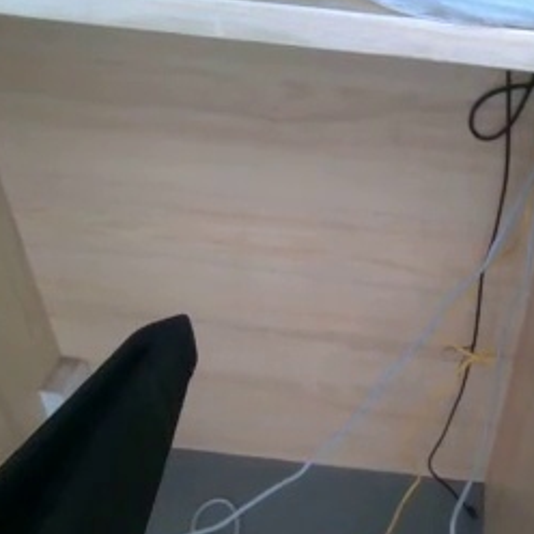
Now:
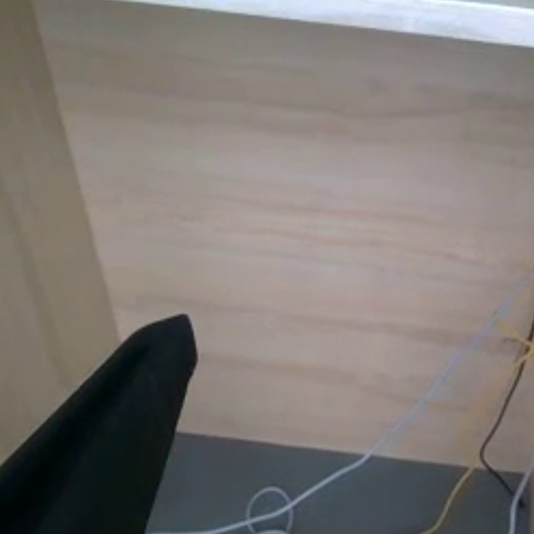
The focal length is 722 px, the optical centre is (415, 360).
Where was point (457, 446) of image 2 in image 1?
[404, 455]
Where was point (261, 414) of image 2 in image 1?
[208, 424]
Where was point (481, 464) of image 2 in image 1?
[428, 472]
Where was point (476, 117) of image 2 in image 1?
[404, 120]
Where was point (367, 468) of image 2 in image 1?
[311, 477]
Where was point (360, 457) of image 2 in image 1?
[303, 466]
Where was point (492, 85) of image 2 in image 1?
[417, 86]
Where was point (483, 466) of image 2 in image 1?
[430, 474]
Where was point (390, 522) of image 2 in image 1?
[339, 533]
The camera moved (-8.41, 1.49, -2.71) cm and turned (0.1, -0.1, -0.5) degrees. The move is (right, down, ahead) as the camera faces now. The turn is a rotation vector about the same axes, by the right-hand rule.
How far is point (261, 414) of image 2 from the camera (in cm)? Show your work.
Same point in image 1: (208, 424)
Lens distortion: small
Corrected for the turn = (208, 424) rotated by (-0.1, 0.1, 0.5) degrees = (209, 423)
Shift in x = 209 - 261 = -52 px
Pixels from centre = 209 - 415 = -206 px
Depth = (focal length * move right - pixels from centre * move ahead) / shift = (722 * (-8.41) - (-206) * (-2.71)) / (-52) = (-6072.02 - 558.26) / (-52) = -6630.28 / (-52) = 127.5 cm
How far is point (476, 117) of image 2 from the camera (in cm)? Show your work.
Same point in image 1: (404, 120)
Lens distortion: small
Corrected for the turn = (404, 120) rotated by (-0.1, 0.1, 0.5) degrees = (407, 121)
Shift in x = 407 - 476 = -69 px
Pixels from centre = 407 - 415 = -8 px
Depth = (focal length * move right - pixels from centre * move ahead) / shift = (722 * (-8.41) - (-8) * (-2.71)) / (-69) = (-6072.02 - 21.68) / (-69) = -6093.7 / (-69) = 88.3 cm
